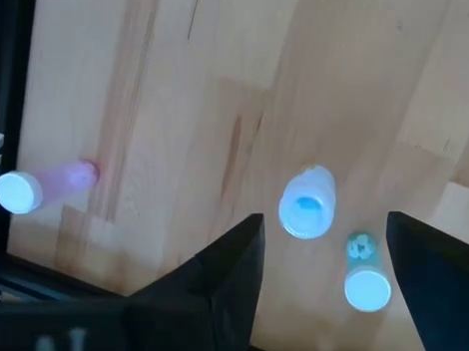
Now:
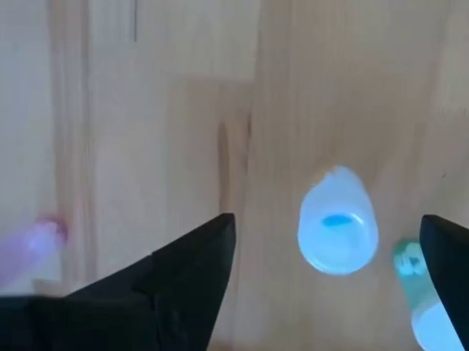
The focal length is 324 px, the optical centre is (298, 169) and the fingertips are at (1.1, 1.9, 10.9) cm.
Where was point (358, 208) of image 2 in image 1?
[326, 198]
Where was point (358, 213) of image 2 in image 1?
[325, 201]
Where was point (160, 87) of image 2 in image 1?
[199, 80]
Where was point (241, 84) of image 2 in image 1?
[260, 90]
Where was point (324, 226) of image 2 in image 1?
[298, 205]
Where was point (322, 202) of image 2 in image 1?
[301, 188]
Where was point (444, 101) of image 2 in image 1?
[406, 134]
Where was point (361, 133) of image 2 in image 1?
[341, 144]
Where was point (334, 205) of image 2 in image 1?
[309, 192]
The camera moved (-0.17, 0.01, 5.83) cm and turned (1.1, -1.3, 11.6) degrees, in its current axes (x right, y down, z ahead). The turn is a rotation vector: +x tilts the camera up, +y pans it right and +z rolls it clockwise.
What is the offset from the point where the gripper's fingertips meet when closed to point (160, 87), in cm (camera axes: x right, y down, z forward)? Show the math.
Same point in image 1: (199, 80)
Lens distortion: small
Corrected for the turn = (199, 80) rotated by (-1.1, 1.3, -11.6) degrees = (192, 108)
Parallax in x = 192 - 160 = 32 px
Pixels from centre = 192 - 298 = -106 px
Depth = (focal length × move right - pixels from centre × move ahead) / parallax = (324 × (-0.17) - (-106) × 5.83) / 32 = (-55.08 - (-617.98)) / 32 = 562.9 / 32 = 17.6 cm
Right of the camera = (x - centre x) × depth / focal length = (160 - 298) × 17.6 / 324 = -7.5 cm
Down from the camera = (y - centre y) × depth / focal length = (87 - 169) × 17.6 / 324 = -4.5 cm
Offset = (right, down, depth) - fingertips = (-7.5, -4.5, 17.6) - (1.1, 1.9, 10.9) = (-8.6, -6.4, 6.7) cm
Would closing now pinch that exact spot? no
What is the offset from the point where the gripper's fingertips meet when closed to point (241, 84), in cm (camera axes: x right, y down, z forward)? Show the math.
Same point in image 1: (260, 90)
Lens distortion: small
Corrected for the turn = (260, 90) rotated by (-1.1, 1.3, -11.6) degrees = (253, 105)
Parallax in y = 105 - 84 = 21 px
Pixels from centre = 105 - 169 = -64 px
Depth = (focal length × move down - pixels from centre × move ahead) / parallax = (324 × 0.01 - (-64) × 5.83) / 21 = (3.24 - (-373.12)) / 21 = 376.36 / 21 = 17.9 cm
Right of the camera = (x - centre x) × depth / focal length = (241 - 298) × 17.9 / 324 = -3.1 cm
Down from the camera = (y - centre y) × depth / focal length = (84 - 169) × 17.9 / 324 = -4.7 cm
Offset = (right, down, depth) - fingertips = (-3.1, -4.7, 17.9) - (1.1, 1.9, 10.9) = (-4.2, -6.6, 7.0) cm
Would closing now pinch that exact spot? no
